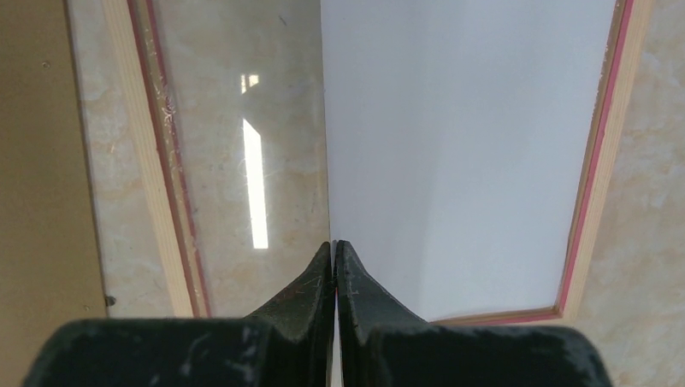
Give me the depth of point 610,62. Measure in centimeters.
Its depth is about 26 centimeters.
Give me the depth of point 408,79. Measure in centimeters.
Its depth is about 25 centimeters.
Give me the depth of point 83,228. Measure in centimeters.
Its depth is about 26 centimeters.
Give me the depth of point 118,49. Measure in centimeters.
Its depth is about 22 centimeters.
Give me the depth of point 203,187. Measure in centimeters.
Its depth is about 26 centimeters.
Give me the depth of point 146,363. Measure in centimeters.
Its depth is about 3 centimeters.
